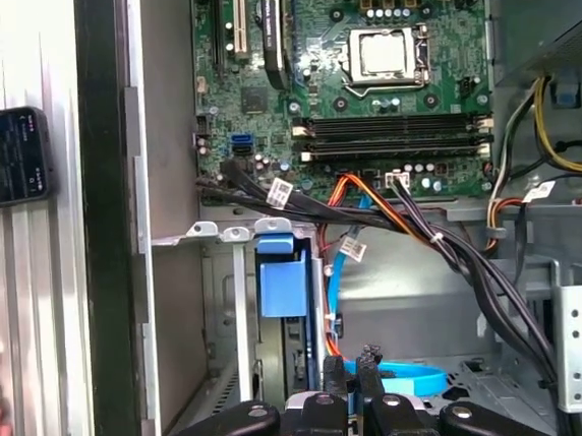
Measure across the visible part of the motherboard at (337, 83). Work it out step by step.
Real size ≈ 24.4 cm
Endpoints: (195, 83), (489, 83)
Apparent size = 489 - 195 = 294 px
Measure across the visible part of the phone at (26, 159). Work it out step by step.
Real size ≈ 7.9 cm
Endpoints: (26, 107), (26, 201)
Apparent size = 201 - 107 = 94 px
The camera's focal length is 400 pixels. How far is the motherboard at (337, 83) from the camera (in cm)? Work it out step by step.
Distance = focal length · real size / apparent size = 400 · 24.4 / 294 = 33.2 cm
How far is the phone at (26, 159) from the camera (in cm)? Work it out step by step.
Distance = focal length · real size / apparent size = 400 · 7.9 / 94 = 33.6 cm
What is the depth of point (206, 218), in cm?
34.0
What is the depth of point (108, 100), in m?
0.175
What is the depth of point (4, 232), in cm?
34.7
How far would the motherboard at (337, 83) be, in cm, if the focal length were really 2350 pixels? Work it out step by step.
Distance = focal length · real size / apparent size = 2350 · 24.4 / 294 = 195.0 cm
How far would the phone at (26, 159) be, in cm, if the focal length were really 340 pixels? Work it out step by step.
Distance = focal length · real size / apparent size = 340 · 7.9 / 94 = 28.6 cm
